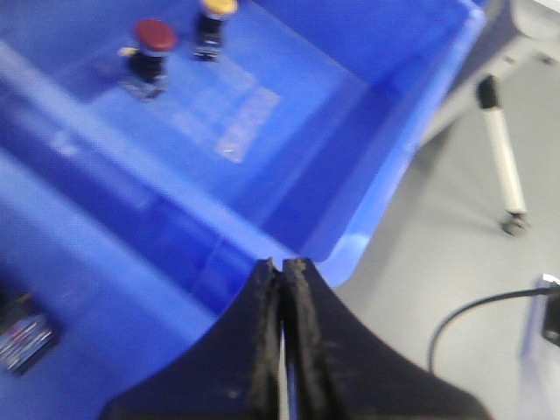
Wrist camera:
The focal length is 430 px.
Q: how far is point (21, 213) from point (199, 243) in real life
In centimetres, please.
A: About 9 cm apart.
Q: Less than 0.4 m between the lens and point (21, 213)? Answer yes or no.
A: Yes
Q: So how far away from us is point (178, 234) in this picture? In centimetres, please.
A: That's 26 cm.
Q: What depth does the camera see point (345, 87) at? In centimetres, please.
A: Its depth is about 58 cm.
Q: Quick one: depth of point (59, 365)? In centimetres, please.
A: Depth: 30 cm.
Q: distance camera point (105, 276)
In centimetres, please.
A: 20 cm.
